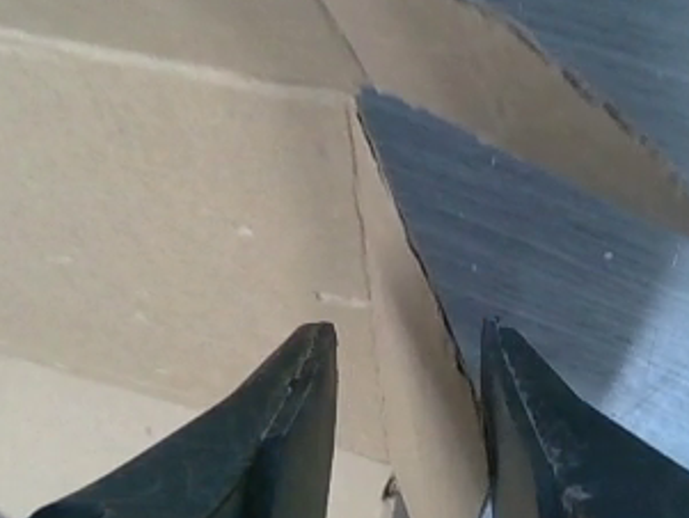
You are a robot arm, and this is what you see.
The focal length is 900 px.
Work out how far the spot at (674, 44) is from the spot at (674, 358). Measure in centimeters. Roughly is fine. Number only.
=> 11
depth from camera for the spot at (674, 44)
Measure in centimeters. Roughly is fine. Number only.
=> 29
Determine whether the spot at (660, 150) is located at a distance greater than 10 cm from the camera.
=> yep
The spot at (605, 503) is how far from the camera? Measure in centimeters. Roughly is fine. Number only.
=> 7
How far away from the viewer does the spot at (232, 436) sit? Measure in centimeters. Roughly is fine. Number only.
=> 10
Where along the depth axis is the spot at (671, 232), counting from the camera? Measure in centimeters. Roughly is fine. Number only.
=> 30
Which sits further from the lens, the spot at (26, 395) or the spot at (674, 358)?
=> spot at (26, 395)
